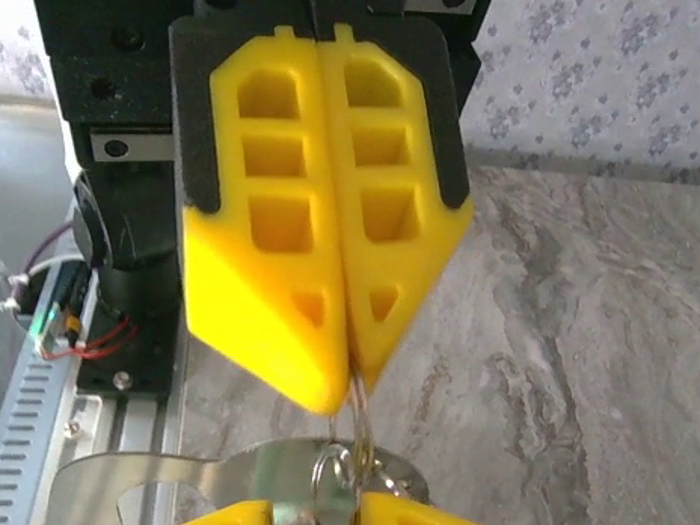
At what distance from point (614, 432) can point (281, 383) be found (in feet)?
1.548

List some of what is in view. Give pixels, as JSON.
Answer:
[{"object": "keyring", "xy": [340, 466]}]

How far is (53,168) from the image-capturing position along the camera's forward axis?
1.981ft

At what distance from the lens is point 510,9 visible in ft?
2.253

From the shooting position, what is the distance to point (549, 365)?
535 mm

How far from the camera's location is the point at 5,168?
590 millimetres

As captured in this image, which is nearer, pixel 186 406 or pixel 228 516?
pixel 228 516

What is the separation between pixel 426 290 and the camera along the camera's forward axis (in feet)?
0.325

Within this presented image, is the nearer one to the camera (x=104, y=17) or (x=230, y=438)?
(x=104, y=17)

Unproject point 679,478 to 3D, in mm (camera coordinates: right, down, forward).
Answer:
(263, 173, 473)

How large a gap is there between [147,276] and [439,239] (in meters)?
0.373

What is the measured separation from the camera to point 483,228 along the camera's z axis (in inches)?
26.20

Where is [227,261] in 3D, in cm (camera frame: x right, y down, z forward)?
(-1.9, 0.0, 9.1)

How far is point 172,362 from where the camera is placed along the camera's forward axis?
454 millimetres

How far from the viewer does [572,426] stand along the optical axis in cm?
49.1

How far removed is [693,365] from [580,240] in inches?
7.02

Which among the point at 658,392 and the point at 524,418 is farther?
the point at 658,392

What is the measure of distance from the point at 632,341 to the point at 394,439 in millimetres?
276
